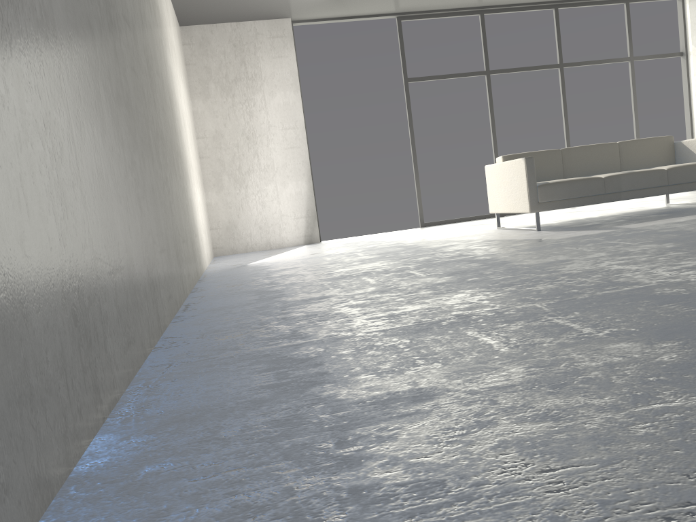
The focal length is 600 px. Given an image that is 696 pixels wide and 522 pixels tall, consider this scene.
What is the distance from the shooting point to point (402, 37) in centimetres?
703

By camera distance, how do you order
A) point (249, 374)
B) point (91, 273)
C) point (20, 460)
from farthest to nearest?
1. point (249, 374)
2. point (91, 273)
3. point (20, 460)

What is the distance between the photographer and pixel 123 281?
1.77 meters

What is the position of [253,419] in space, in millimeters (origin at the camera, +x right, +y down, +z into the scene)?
(-197, 329, 1255)

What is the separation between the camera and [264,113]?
6669 mm

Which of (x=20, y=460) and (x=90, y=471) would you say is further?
(x=90, y=471)

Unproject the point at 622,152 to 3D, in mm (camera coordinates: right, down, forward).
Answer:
(2505, -990, 5505)

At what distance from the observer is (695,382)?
1146mm

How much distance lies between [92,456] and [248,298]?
193cm

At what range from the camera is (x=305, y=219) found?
6834 mm

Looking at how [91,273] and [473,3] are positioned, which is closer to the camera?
[91,273]

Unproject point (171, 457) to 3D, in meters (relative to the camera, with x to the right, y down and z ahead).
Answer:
(-0.32, 0.36, 1.10)

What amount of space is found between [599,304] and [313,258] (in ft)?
10.5

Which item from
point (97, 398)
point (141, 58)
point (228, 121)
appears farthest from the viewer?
point (228, 121)

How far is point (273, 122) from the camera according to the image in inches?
263

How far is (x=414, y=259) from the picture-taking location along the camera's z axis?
12.8 feet

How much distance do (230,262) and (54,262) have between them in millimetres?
4450

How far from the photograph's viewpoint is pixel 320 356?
5.59 feet

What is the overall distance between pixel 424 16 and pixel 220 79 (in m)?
2.50

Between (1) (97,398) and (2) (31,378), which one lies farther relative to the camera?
(1) (97,398)

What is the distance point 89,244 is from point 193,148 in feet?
15.0

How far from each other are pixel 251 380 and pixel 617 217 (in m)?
4.42

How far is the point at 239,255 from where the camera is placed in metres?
6.37
